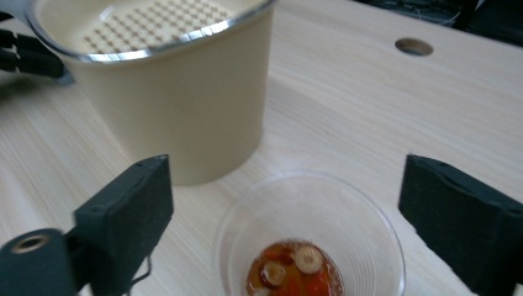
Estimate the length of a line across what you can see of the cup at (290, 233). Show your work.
Physical size ≈ 13.0 cm
Opposite edges: (217, 233), (394, 233)
Size in pixels = 394 − 217 = 177 px
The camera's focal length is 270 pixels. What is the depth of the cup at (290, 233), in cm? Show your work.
Distance from the camera = focal length × physical size ÷ size in pixels = 270 × 13.0 ÷ 177 = 19.8 cm
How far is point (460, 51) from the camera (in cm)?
35.9
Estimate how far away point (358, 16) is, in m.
0.429
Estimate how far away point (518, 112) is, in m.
0.280
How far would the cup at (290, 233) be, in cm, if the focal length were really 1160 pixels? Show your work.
Distance from the camera = focal length × physical size ÷ size in pixels = 1160 × 13.0 ÷ 177 = 85.2 cm
